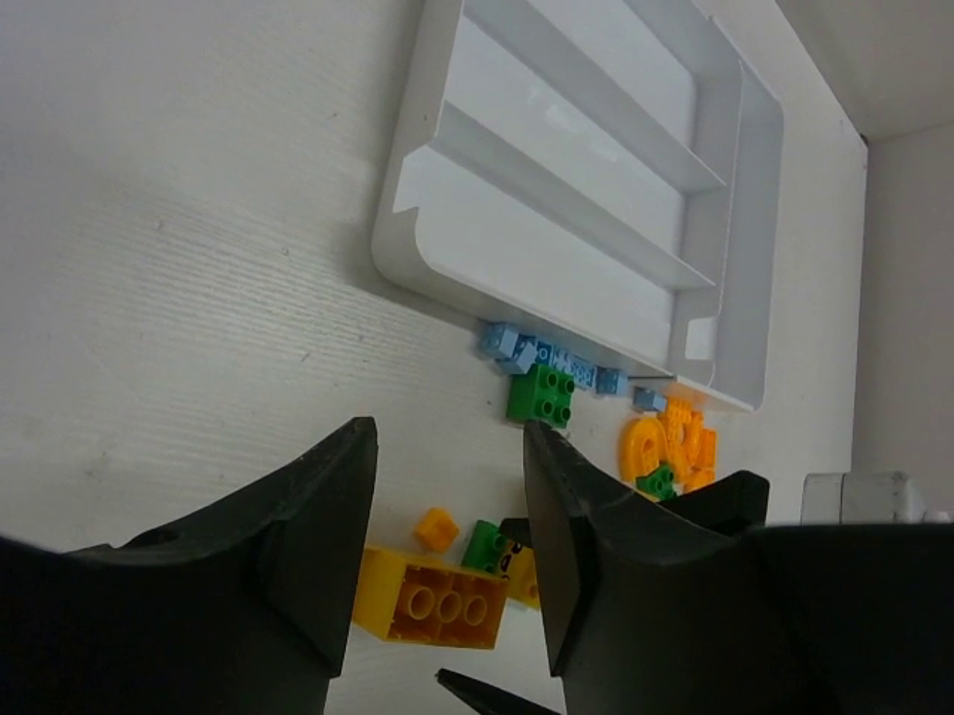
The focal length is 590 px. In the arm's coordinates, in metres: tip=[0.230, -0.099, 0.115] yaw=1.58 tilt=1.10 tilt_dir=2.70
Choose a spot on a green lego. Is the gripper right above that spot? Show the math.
Green lego: pixel (541, 393)
Going straight down, the gripper lands at: (276, 415)
Error right in the image ≈ 0.142 m
Error up in the image ≈ 0.008 m
Image right, in the arm's axes = (cos(yaw), sin(yaw)) = (cos(1.58), sin(1.58)) = (-0.009, 1.000)
Image up, in the arm's axes = (-sin(yaw), cos(yaw)) = (-1.000, -0.009)
Move = error right · image right + error up · image up = 0.142 · (-0.009, 1.000) + 0.008 · (-1.000, -0.009) = (-0.009, 0.142) m
Target = tip + move = (0.230, -0.099) + (-0.009, 0.142) = (0.221, 0.043) m
Distance to move = √((-0.009)² + 0.142²) = 0.142 m
Lined up (within 0.02 m)? 0.142 ≥ 0.02, so no
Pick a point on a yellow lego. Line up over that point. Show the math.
Yellow lego: pixel (412, 599)
Going straight down, the gripper lands at: (276, 415)
Error right in the image ≈ 0.041 m
Error up in the image ≈ -0.075 m
Image right, in the arm's axes = (cos(yaw), sin(yaw)) = (cos(1.58), sin(1.58)) = (-0.009, 1.000)
Image up, in the arm's axes = (-sin(yaw), cos(yaw)) = (-1.000, -0.009)
Move = error right · image right + error up · image up = 0.041 · (-0.009, 1.000) + (-0.075) · (-1.000, -0.009) = (0.075, 0.042) m
Target = tip + move = (0.230, -0.099) + (0.075, 0.042) = (0.305, -0.057) m
Distance to move = √(0.075² + 0.042²) = 0.086 m
Lined up before the move (within 0.02 m)? 0.086 ≥ 0.02, so no
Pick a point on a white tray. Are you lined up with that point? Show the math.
White tray: pixel (594, 227)
Going straight down, the gripper lands at: (276, 415)
Error right in the image ≈ 0.190 m
Error up in the image ≈ 0.109 m
Image right, in the arm's axes = (cos(yaw), sin(yaw)) = (cos(1.58), sin(1.58)) = (-0.009, 1.000)
Image up, in the arm's axes = (-sin(yaw), cos(yaw)) = (-1.000, -0.009)
Move = error right · image right + error up · image up = 0.190 · (-0.009, 1.000) + 0.109 · (-1.000, -0.009) = (-0.111, 0.189) m
Target = tip + move = (0.230, -0.099) + (-0.111, 0.189) = (0.119, 0.090) m
Distance to move = √((-0.111)² + 0.189²) = 0.219 m
Lined up (within 0.02 m)? 0.219 ≥ 0.02, so no
